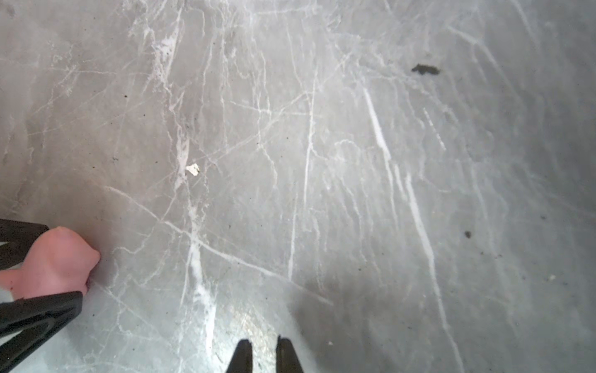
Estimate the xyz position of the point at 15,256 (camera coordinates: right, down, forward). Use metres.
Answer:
(-0.151, 0.035, 0.130)

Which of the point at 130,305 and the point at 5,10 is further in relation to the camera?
the point at 5,10

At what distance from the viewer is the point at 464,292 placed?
11.7 centimetres

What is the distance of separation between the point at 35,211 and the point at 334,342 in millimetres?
188

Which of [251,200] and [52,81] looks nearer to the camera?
[251,200]

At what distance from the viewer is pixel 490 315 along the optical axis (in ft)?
0.38

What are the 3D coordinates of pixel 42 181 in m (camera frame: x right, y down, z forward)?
(-0.160, -0.003, 0.156)

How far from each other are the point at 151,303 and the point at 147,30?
0.480 feet

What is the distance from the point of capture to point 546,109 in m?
0.12

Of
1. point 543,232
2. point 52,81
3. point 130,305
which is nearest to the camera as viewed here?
point 543,232

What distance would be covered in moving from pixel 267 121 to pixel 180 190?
57 mm

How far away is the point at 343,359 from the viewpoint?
120mm

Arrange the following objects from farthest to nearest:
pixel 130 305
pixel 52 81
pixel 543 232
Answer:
pixel 52 81, pixel 130 305, pixel 543 232

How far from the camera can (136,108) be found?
152 millimetres

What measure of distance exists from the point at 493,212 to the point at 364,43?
8.6cm

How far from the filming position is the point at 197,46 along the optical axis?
151 millimetres

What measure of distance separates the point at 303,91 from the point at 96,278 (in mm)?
146

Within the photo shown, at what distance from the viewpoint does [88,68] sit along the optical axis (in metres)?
0.16

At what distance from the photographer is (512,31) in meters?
0.13

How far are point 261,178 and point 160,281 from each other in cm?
7.3

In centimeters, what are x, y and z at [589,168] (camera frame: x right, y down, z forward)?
(10.5, -0.6, 11.7)

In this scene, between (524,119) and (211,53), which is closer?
(524,119)

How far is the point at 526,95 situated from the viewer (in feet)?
0.41
